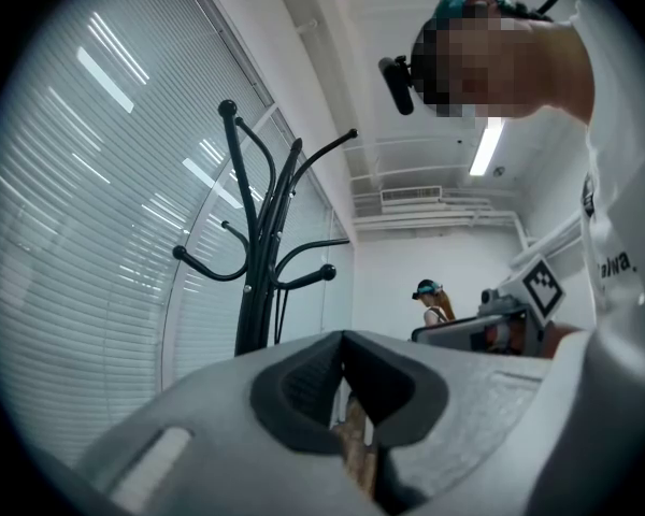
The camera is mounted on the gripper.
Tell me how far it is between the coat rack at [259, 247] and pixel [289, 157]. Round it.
29 cm

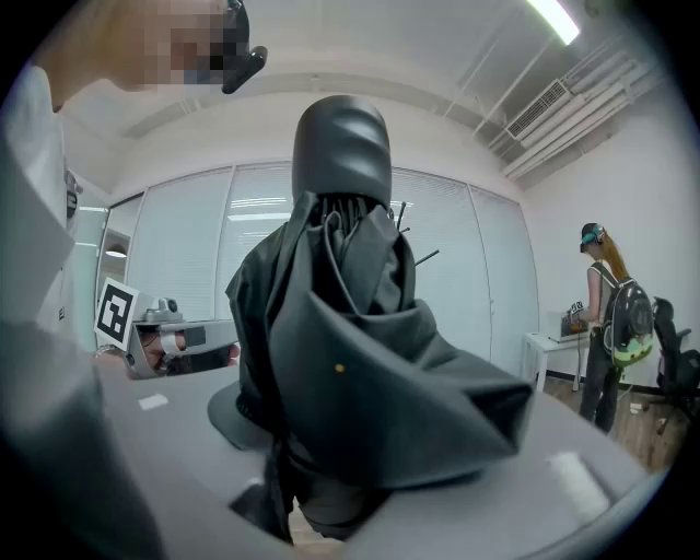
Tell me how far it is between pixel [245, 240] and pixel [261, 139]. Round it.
117 cm

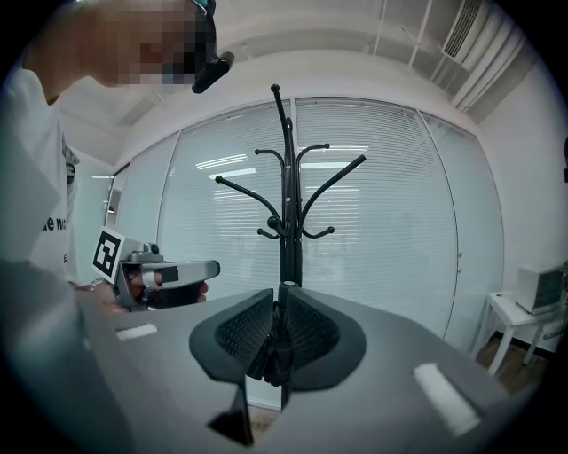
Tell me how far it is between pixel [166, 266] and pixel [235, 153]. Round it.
104 cm

